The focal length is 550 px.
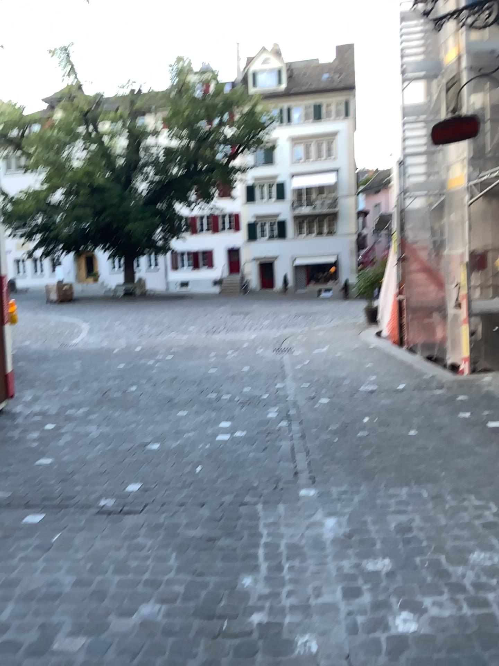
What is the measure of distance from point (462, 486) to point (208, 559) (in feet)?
5.35

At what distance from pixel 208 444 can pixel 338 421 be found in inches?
48.5

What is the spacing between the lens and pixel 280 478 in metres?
3.50

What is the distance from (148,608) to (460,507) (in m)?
1.73

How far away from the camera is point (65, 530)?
9.48ft

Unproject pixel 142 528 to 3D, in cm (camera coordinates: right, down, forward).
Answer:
(-55, 106, 288)

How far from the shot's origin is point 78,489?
344 cm

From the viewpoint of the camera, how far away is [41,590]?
2.33m

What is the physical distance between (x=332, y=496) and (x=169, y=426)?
5.77 ft

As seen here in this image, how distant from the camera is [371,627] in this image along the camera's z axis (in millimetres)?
2023

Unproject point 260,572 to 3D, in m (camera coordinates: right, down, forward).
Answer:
(0.05, 1.07, 2.40)

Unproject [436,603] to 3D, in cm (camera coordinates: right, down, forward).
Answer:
(73, 107, 213)

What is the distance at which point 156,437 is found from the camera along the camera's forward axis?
429 centimetres

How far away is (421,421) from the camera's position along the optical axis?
4.70 metres

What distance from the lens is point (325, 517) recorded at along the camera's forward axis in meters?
2.92

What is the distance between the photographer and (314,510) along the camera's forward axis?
9.92ft
